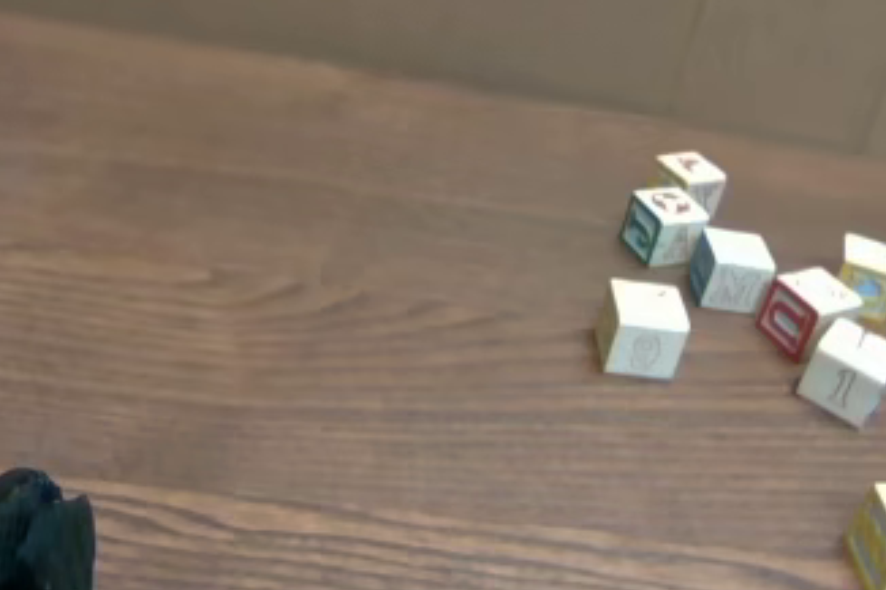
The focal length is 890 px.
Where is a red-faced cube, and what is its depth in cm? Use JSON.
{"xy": [811, 300], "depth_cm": 39.8}
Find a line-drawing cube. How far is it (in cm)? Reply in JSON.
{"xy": [732, 267], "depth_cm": 41.8}
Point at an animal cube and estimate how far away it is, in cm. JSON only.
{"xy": [642, 322], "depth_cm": 36.2}
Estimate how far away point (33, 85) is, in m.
0.504
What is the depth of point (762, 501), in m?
0.328
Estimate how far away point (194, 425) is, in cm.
31.1
